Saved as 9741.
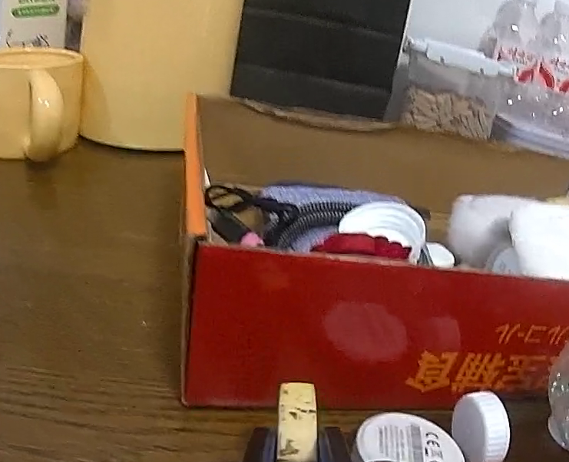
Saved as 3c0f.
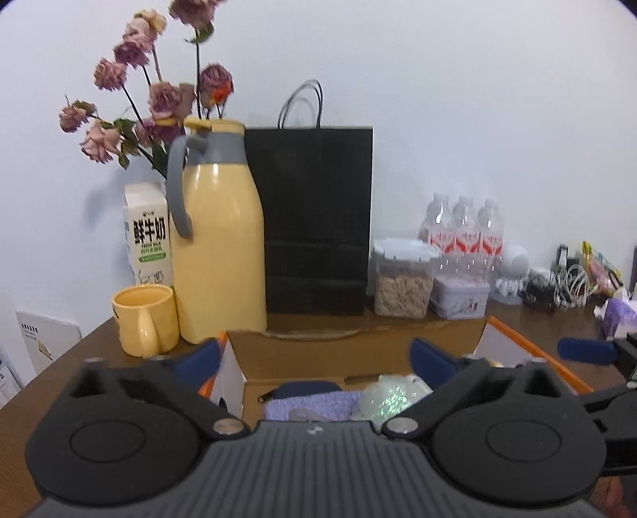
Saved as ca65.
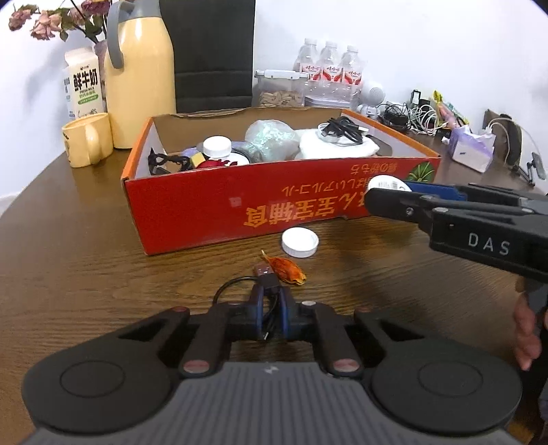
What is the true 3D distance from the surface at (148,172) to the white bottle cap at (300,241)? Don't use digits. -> Sixteen centimetres.
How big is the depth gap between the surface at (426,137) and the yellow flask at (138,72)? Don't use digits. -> Thirty-one centimetres.
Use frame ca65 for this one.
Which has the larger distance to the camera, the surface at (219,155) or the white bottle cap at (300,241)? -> The surface at (219,155).
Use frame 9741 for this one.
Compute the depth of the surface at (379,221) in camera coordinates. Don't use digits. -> Twenty-seven centimetres.
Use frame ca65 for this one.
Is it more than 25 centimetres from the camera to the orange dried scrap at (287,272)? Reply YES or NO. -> NO.
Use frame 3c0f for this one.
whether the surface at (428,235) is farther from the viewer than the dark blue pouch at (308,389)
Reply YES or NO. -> YES.
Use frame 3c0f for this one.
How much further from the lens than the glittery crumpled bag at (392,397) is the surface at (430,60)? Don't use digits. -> Thirty-one centimetres.
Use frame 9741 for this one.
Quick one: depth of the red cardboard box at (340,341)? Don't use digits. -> Twenty centimetres.
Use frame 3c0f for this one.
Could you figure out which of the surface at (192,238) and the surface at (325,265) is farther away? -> The surface at (325,265).
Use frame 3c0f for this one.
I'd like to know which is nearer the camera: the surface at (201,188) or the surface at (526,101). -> The surface at (201,188).
